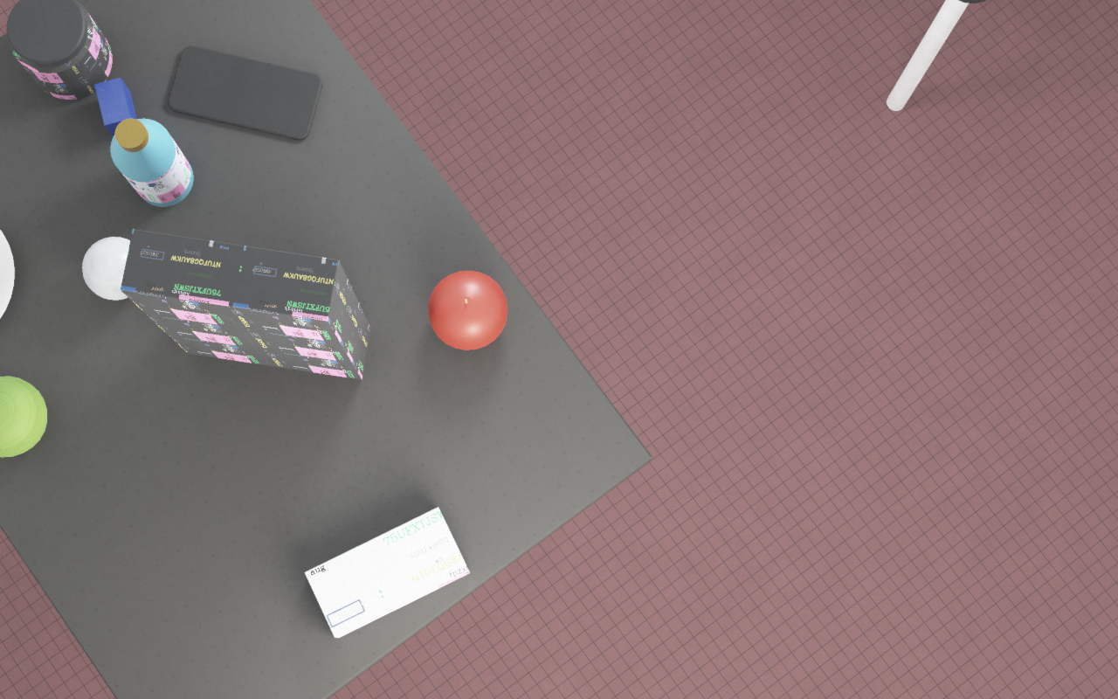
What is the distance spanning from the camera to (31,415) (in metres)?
1.701

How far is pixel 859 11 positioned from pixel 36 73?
1382 millimetres

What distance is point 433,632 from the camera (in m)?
2.486

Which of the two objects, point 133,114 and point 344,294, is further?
point 133,114

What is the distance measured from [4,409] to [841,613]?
1.292m

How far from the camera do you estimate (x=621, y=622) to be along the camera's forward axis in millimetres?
2491

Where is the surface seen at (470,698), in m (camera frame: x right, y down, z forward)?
(-0.127, 0.500, 2.468)

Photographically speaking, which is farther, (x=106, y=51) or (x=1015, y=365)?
(x=1015, y=365)

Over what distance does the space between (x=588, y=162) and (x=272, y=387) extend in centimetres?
97.4

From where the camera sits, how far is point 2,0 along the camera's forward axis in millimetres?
2662

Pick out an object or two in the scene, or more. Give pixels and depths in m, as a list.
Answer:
- box (249, 303): 1.487 m

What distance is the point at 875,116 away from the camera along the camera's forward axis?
264.2cm

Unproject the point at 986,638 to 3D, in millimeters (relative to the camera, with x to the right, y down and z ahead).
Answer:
(619, 418, 2492)

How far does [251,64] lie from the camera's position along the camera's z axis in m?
1.828

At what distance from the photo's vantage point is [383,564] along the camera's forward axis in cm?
169.9

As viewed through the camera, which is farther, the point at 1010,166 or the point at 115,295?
the point at 1010,166

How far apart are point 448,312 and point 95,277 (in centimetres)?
35.8

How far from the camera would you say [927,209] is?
8.578ft
